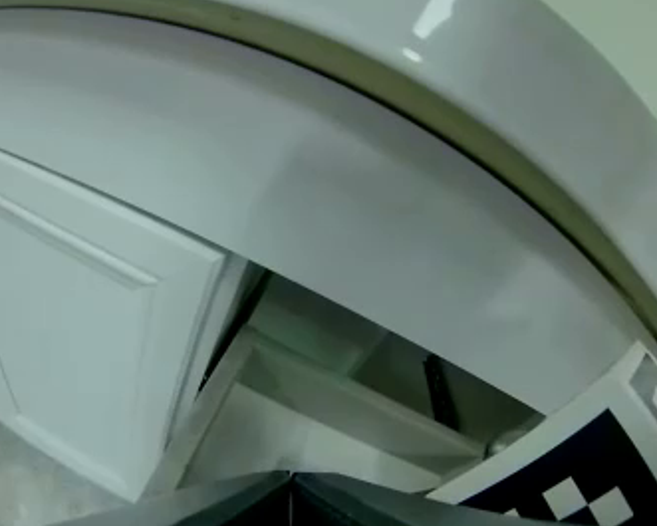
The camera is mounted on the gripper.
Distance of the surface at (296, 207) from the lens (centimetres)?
13.6 centimeters.
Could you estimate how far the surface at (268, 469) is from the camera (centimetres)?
18.3 centimeters.
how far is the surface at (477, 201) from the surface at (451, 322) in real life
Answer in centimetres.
6.2 centimeters.
